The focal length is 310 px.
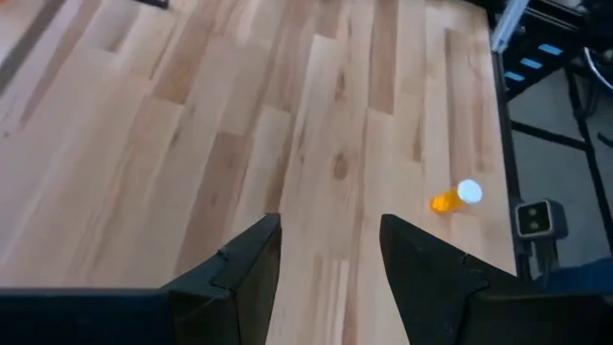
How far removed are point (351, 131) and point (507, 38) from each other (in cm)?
38.2

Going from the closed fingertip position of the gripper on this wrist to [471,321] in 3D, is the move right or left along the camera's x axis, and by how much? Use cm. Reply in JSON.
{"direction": "right", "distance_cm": 2.2}

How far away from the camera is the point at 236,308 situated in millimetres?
55

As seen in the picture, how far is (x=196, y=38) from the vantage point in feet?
1.304

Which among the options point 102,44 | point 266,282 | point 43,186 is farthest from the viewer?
point 102,44

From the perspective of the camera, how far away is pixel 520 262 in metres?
0.405

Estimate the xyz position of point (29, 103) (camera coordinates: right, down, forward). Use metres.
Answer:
(-0.286, -0.074, 0.315)

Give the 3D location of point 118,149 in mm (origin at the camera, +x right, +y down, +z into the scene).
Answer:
(-199, -26, 322)

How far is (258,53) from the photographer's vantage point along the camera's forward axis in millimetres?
414

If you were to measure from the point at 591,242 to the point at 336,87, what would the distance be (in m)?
1.925

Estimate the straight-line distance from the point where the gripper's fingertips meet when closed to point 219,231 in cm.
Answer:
23.7

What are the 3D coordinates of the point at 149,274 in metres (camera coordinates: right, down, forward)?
(-0.149, 0.093, 0.290)

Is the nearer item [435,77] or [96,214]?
[96,214]

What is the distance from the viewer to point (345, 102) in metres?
0.423

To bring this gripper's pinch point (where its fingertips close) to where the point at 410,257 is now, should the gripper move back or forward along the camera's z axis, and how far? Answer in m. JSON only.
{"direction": "back", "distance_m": 0.026}

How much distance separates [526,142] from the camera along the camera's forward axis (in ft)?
5.740

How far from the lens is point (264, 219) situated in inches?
3.90

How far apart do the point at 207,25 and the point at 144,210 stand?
256 mm

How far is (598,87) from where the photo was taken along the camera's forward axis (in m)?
2.130

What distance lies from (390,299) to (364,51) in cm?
34.8

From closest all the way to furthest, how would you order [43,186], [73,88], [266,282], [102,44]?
[266,282] → [43,186] → [73,88] → [102,44]

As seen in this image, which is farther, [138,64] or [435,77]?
[435,77]

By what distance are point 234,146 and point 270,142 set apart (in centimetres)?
4.3

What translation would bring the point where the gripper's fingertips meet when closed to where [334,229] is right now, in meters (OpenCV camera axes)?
(0.020, 0.043, 0.244)

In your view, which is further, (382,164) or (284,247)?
(382,164)

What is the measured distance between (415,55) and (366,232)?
308mm

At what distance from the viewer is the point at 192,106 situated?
36.2 cm
